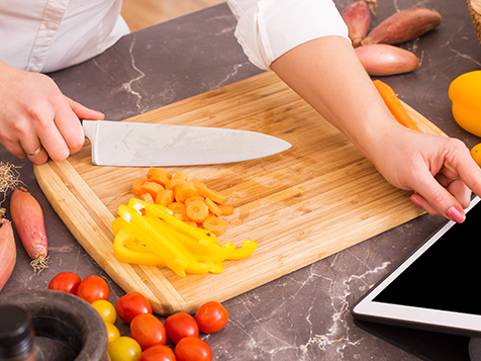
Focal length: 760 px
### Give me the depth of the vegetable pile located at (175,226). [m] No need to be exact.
It's about 0.70m away.

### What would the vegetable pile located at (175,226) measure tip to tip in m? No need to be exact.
0.13m, roughly.

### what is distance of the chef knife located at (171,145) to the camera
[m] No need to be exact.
I'd estimate 0.80m.

